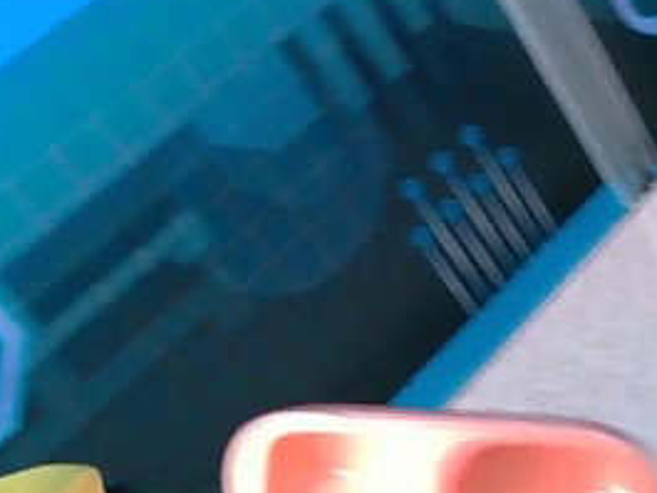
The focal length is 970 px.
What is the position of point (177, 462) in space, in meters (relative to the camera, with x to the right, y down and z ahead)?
(-0.114, 0.165, 0.786)

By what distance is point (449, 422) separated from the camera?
0.122 m

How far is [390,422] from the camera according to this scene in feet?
0.415

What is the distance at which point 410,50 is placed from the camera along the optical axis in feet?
2.658

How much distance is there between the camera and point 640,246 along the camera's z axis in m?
0.800

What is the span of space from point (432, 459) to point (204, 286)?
65.8cm

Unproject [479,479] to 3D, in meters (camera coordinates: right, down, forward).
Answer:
(0.019, 0.029, 0.122)

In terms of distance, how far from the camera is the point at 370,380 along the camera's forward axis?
0.849 meters

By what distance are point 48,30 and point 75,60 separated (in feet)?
0.089

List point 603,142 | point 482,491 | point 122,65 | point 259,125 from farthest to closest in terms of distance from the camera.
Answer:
point 603,142 → point 259,125 → point 122,65 → point 482,491

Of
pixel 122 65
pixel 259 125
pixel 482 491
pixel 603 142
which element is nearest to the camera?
pixel 482 491

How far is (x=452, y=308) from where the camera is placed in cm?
87.2

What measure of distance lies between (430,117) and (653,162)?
0.234m

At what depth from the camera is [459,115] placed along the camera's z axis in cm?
84.1

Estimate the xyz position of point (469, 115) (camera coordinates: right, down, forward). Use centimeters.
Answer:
(12.5, -11.6, 84.5)

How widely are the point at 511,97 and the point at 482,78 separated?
0.122 ft

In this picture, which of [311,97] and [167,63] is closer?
[167,63]

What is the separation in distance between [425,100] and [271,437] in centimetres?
71.1

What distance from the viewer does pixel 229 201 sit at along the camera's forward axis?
76.8cm

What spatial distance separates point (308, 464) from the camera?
13.5 cm

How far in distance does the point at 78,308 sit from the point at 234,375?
134mm

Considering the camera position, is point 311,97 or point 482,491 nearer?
point 482,491

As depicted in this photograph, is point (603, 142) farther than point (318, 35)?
Yes
